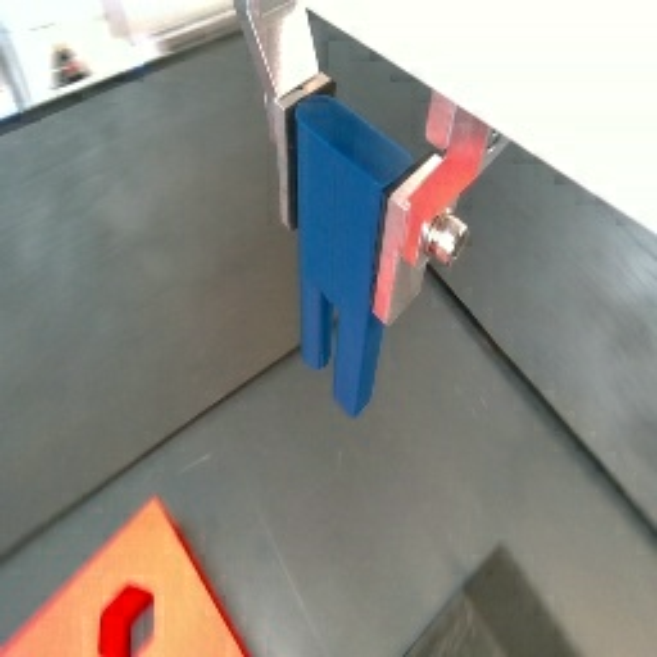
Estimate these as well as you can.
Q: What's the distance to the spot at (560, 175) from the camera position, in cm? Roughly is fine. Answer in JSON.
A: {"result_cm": 36}
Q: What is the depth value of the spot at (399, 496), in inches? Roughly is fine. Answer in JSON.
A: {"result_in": 13}
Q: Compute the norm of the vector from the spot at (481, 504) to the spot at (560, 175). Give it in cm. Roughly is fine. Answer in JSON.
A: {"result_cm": 23}
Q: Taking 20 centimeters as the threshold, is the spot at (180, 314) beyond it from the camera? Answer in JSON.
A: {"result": true}
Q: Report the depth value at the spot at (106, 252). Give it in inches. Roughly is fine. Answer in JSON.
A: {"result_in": 12}
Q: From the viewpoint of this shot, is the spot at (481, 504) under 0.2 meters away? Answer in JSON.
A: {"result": false}
